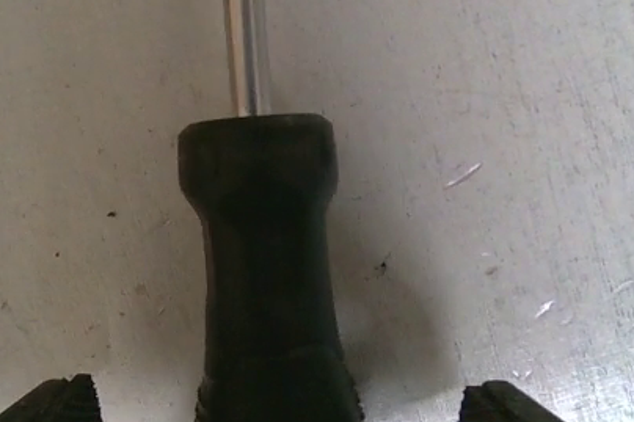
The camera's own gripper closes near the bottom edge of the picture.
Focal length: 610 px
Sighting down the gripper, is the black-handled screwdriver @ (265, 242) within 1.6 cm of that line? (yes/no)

No.

